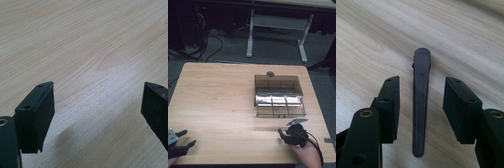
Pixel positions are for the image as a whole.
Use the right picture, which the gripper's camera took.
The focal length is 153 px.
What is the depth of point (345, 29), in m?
0.135
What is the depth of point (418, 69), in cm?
11.5
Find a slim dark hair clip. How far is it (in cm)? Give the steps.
Location: (421, 105)
Edges: (421, 48), (421, 156)
Size in the image = 156 − 48 = 108 px
Physical size ≈ 7.9 cm
Distance = focal length × physical size / size in the image = 153 × 7.9 / 108 = 11.2 cm
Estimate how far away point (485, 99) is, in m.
0.115
